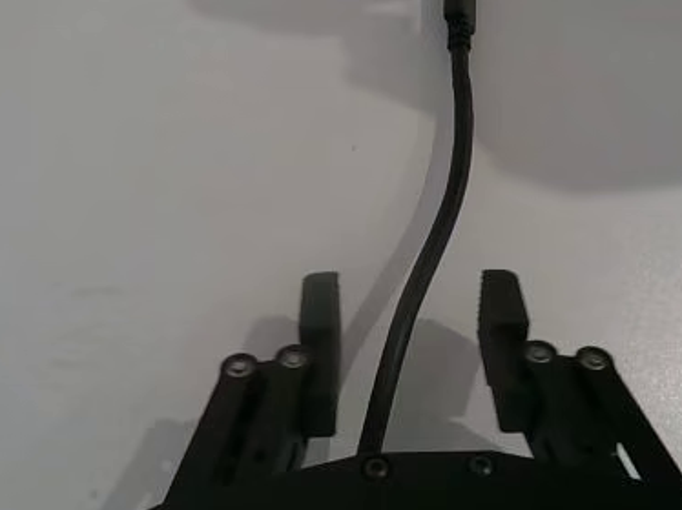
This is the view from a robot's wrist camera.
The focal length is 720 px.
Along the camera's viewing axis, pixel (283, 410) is 144mm out.
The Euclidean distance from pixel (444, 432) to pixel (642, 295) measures 68mm.
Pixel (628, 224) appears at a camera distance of 203mm.
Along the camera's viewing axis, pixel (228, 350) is 191mm out.
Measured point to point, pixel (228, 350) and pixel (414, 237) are 60mm apart.
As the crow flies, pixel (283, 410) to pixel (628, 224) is 118mm.
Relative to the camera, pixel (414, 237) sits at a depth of 202mm.
